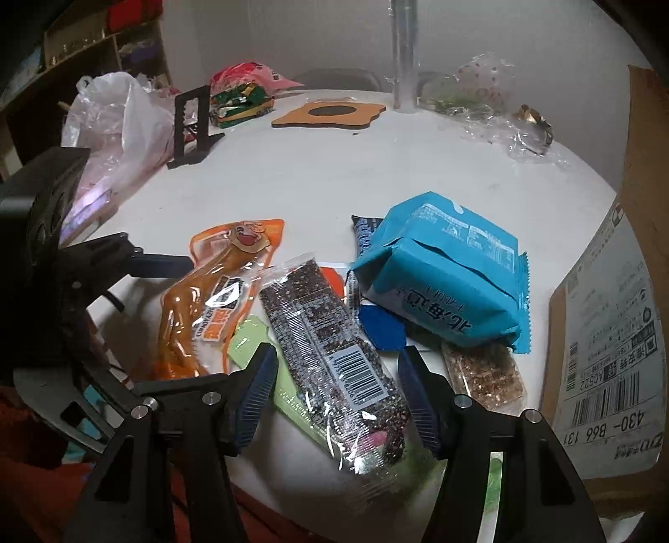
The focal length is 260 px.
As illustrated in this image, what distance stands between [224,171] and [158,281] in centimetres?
19.1

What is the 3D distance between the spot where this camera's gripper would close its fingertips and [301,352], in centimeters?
1.8

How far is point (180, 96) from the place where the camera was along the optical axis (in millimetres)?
302

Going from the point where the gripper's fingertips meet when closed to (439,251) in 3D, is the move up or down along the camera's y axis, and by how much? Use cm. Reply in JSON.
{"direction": "up", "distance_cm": 5.1}

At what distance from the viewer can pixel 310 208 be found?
23.0 cm

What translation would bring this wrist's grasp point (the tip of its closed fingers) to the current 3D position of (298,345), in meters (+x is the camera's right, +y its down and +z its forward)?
(-0.019, -0.005, 0.001)

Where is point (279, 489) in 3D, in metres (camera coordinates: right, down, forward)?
(-0.027, 0.102, 0.096)

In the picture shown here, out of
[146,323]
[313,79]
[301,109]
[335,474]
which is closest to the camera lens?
[335,474]

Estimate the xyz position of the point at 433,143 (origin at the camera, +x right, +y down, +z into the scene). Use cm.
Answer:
(14.8, -21.0, 32.1)

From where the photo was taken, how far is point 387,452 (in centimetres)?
9.8

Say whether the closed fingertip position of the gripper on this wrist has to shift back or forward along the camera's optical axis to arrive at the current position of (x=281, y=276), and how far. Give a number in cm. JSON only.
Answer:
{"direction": "forward", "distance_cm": 3.3}

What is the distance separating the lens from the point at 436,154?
0.972ft

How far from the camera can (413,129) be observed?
364mm

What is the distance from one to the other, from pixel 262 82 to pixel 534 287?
2.523ft

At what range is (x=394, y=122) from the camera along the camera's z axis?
1.273 feet

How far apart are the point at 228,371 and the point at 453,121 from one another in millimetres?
559

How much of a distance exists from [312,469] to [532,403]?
0.130 m

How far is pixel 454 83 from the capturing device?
343 millimetres

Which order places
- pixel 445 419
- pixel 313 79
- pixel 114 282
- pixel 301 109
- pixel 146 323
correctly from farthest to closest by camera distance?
pixel 313 79
pixel 301 109
pixel 146 323
pixel 114 282
pixel 445 419

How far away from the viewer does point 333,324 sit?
135 millimetres

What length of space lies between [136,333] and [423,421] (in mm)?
204

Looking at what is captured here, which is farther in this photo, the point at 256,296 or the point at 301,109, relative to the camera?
the point at 301,109

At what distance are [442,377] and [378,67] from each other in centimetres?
122.6

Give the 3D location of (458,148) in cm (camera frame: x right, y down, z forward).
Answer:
(18.6, -20.5, 31.5)

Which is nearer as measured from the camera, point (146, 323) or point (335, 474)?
point (335, 474)

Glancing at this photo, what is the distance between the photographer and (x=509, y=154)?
0.309 metres
